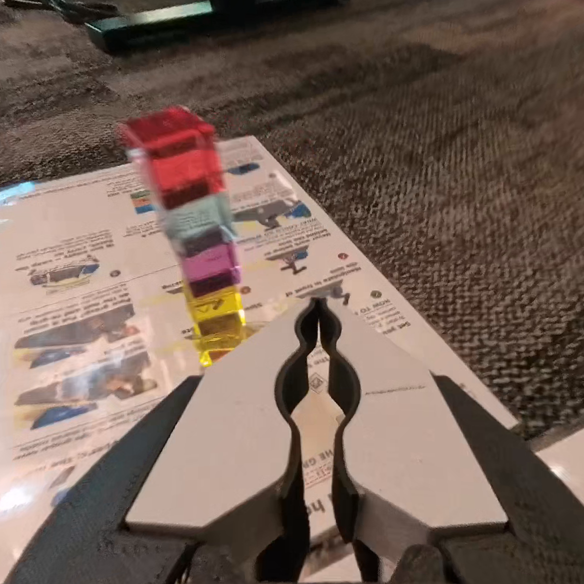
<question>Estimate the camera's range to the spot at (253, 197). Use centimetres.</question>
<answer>~42.1 centimetres.</answer>
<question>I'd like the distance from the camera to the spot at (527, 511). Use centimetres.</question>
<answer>~6.0 centimetres.</answer>
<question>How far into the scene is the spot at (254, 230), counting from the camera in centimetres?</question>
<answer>~38.1 centimetres.</answer>
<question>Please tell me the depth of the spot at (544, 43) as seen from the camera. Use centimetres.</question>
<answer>~74.3 centimetres.</answer>
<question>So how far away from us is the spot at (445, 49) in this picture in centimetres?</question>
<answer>~73.1 centimetres.</answer>
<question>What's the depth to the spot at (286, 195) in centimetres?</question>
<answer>~42.0 centimetres.</answer>
